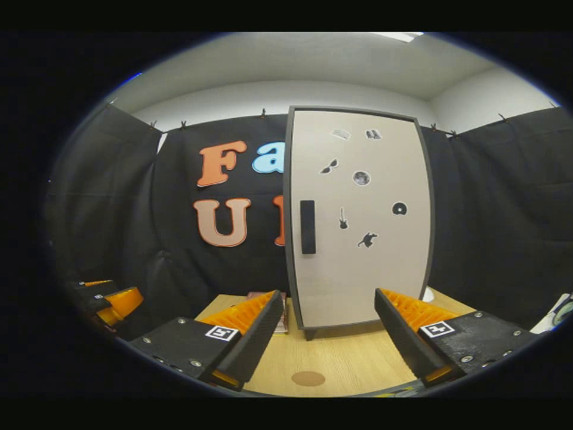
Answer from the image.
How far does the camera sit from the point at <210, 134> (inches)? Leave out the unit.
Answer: 35.5
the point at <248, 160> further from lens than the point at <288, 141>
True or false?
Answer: True
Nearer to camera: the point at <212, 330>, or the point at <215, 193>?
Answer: point at <212, 330>
